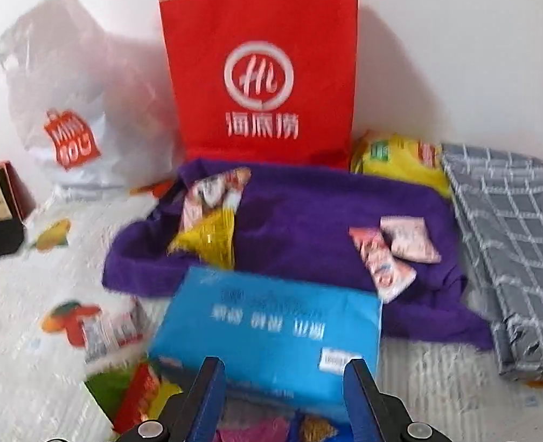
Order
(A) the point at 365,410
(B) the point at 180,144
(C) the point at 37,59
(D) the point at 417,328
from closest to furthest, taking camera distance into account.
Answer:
1. (A) the point at 365,410
2. (D) the point at 417,328
3. (C) the point at 37,59
4. (B) the point at 180,144

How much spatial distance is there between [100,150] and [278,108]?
24.6 cm

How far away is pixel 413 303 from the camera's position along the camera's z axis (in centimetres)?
27.5

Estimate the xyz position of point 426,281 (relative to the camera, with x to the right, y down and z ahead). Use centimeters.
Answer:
(15.1, 5.5, 29.4)

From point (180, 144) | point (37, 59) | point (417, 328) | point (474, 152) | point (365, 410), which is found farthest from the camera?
point (180, 144)

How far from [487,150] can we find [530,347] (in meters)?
0.314

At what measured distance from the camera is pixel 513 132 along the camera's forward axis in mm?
431

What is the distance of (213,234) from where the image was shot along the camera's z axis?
0.305 m

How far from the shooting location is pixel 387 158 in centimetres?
42.3

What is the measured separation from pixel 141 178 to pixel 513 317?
1.595ft

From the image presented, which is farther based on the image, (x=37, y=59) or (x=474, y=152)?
(x=474, y=152)

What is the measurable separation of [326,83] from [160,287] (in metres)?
0.281

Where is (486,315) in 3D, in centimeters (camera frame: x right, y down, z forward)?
(20.1, 8.0, 25.4)

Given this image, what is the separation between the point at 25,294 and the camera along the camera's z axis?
32.2cm

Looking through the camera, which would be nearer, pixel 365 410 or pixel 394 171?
pixel 365 410

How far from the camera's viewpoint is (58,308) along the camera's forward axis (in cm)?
30.4

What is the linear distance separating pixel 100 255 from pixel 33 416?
0.208m

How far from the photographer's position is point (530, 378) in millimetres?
196

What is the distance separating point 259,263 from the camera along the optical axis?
33.7cm

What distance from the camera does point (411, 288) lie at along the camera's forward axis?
28.8cm

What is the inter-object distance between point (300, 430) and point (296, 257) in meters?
0.181

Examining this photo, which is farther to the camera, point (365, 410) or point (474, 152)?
point (474, 152)

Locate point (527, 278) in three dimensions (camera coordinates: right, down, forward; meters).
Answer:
(0.261, 0.046, 0.263)
